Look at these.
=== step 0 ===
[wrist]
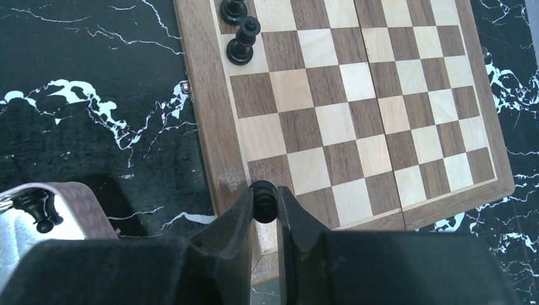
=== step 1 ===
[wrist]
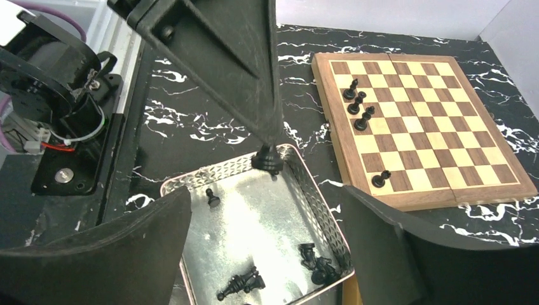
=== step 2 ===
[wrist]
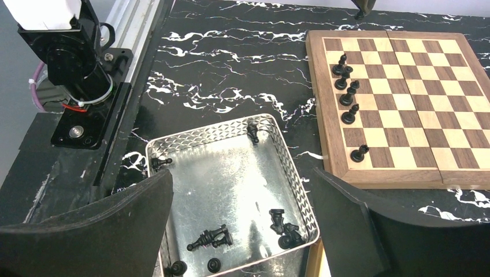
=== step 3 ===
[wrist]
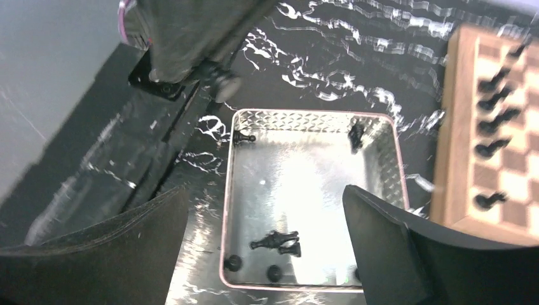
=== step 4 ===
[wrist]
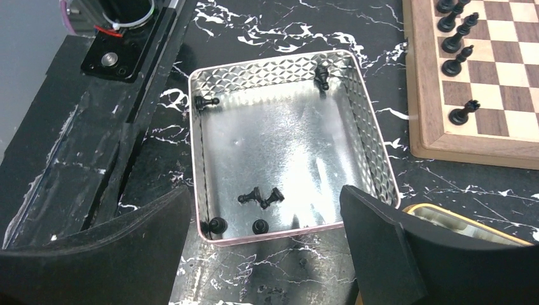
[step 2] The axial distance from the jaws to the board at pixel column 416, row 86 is 23.6cm.
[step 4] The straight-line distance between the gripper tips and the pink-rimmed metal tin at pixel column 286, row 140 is 15.4cm.
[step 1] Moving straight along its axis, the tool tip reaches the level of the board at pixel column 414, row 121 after 23.6cm.
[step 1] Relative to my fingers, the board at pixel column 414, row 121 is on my right.
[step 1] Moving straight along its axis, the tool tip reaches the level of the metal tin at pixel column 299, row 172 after 13.6cm.
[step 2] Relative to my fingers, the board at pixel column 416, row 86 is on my right.
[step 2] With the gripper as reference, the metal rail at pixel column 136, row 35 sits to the left.
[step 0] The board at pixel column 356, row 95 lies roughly 12.2cm from the fingertips.
